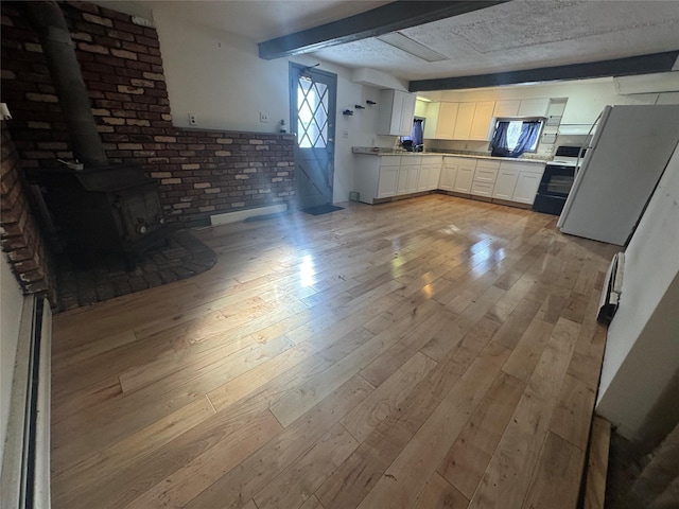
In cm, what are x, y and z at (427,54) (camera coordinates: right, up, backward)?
(113, 259, -348)

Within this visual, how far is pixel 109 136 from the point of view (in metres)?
2.55

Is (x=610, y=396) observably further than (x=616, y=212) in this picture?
No

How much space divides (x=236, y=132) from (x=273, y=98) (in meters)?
0.75

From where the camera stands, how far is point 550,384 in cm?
142

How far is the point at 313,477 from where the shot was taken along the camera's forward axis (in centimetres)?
98

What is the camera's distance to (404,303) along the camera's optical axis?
2059mm

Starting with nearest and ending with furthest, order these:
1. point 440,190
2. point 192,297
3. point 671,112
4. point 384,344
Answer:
1. point 384,344
2. point 192,297
3. point 671,112
4. point 440,190

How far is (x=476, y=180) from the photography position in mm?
5711

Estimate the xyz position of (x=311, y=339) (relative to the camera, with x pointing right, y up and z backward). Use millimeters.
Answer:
(-173, -525, -1651)

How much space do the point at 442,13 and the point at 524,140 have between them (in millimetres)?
4577

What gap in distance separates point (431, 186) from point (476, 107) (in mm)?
1814

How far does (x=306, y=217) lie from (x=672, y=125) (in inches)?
171

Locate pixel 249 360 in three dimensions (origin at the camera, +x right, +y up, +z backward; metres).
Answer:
(-0.49, -0.58, -1.48)

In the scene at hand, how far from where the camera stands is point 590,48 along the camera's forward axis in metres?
3.03

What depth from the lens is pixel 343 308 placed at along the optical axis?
77.5 inches

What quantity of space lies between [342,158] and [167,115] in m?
2.79

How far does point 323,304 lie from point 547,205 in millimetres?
4980

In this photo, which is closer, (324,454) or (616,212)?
(324,454)

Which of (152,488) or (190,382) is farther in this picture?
(190,382)

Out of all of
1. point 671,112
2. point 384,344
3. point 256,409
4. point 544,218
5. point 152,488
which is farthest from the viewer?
point 544,218

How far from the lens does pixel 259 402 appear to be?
125cm

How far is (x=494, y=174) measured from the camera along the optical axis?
5418mm
